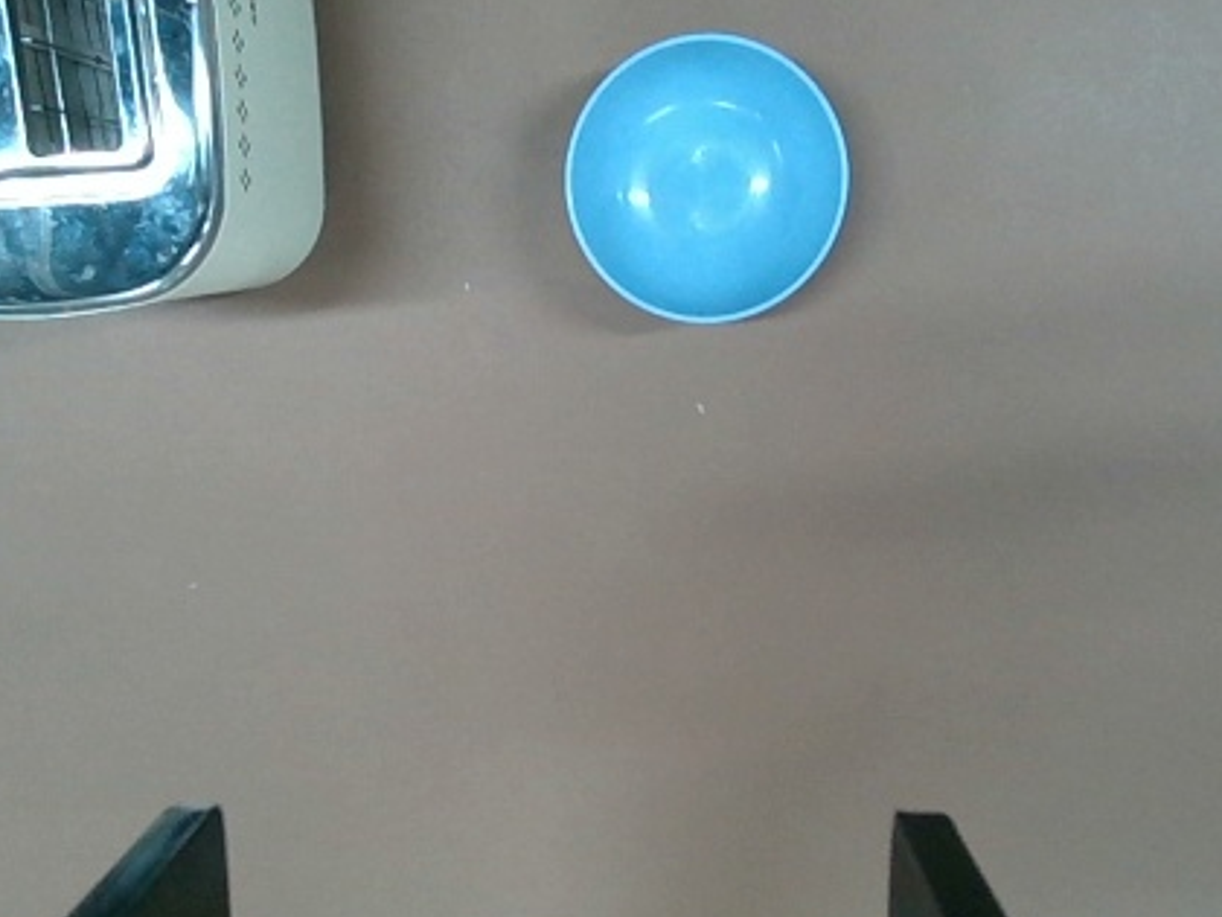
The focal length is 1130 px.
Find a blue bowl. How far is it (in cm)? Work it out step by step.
Pixel: (708, 149)
Endpoints: (605, 280), (807, 78)
Size in pixels = sqrt((807 - 605)**2 + (280 - 78)**2) = 286 px
Physical size ~ 13.5 cm
Depth = focal length * physical size / size in pixels = 1130 * 13.5 / 286 = 53.3 cm
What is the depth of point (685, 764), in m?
0.654
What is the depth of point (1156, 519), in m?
0.626
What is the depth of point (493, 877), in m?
0.668
